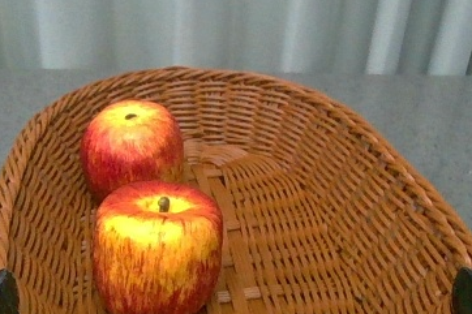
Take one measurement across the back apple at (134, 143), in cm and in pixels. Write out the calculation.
Actual size ≈ 6.9 cm
Edge pixels: (81, 157), (181, 131)
Size in pixels = sqrt((181 - 81)^2 + (157 - 131)^2) = 103 px
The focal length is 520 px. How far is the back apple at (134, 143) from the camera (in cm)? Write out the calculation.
Distance = focal length * actual size / size in pixels = 520 * 6.9 / 103 = 34.8 cm
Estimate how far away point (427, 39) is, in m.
0.66
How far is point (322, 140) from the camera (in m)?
0.39
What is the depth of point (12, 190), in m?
0.29
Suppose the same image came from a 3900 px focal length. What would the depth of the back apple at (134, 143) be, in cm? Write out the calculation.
Distance = focal length * actual size / size in pixels = 3900 * 6.9 / 103 = 261.3 cm
